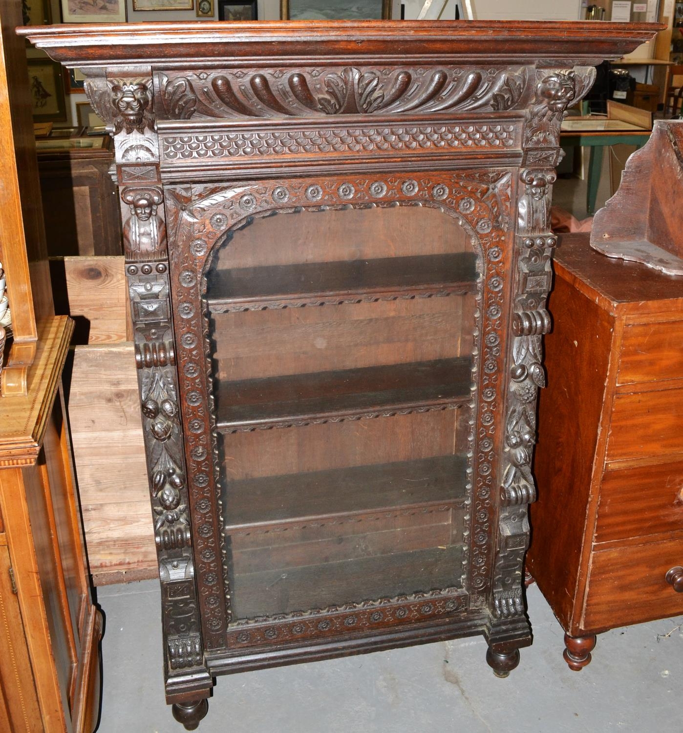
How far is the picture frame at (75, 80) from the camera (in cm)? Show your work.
Endpoints: (75, 68), (75, 93)
Physical size ≈ 18.9 cm
Size in pixels = 93 − 68 = 25 px
Focal length ≈ 760 px
Distance = focal length × physical size ÷ size in pixels = 760 × 18.9 ÷ 25 = 574.6 cm
